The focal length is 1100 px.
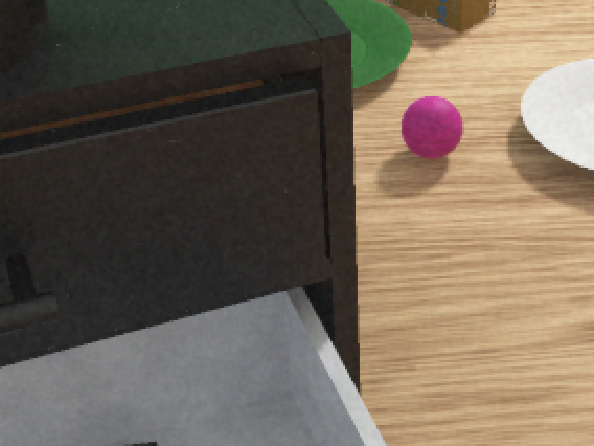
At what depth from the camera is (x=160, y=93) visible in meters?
0.417

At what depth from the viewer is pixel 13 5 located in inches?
16.14

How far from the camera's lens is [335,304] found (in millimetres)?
511

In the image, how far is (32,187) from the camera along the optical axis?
1.343 ft

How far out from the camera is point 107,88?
1.344 ft
